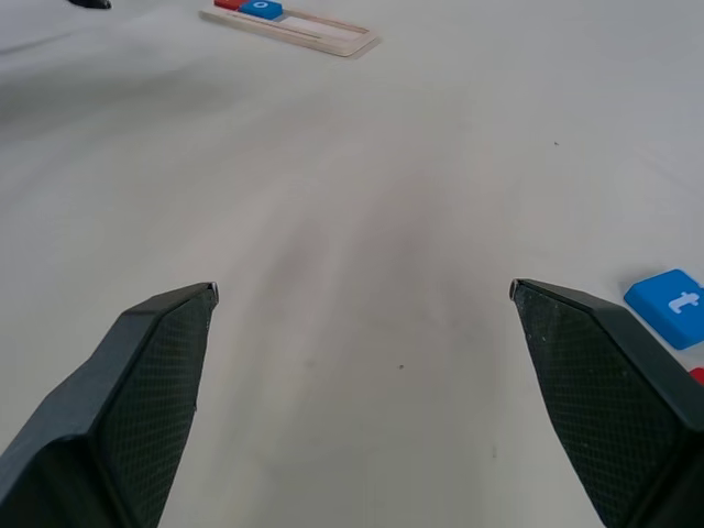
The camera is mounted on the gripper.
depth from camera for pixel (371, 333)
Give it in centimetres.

I'd say 17.1 cm.

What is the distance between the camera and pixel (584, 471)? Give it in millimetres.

About 74 mm from the camera.

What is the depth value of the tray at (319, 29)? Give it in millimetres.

Roughly 389 mm.

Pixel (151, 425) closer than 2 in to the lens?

nope

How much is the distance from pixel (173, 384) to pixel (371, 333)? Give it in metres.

I get 0.103 m.

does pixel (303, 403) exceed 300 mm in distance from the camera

nope

